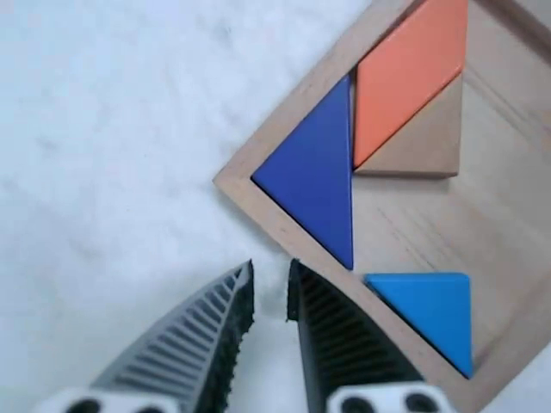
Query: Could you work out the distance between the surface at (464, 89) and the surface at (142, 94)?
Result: They're about 0.11 m apart.
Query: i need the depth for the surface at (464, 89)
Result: 0.13 m from the camera.
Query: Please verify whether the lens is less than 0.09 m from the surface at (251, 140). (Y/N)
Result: N
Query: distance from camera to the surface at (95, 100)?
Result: Maybe 0.15 m.
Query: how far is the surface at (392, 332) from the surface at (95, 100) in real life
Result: Around 0.14 m, point to point.
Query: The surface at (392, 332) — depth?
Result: Approximately 0.13 m.
